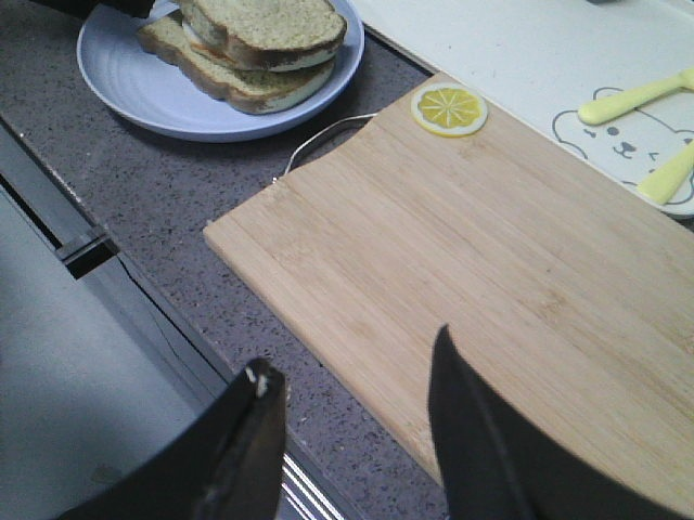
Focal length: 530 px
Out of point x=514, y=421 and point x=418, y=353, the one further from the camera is point x=418, y=353.
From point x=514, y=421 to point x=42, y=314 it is 137.8 cm.
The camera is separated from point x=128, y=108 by 40.4 cm.
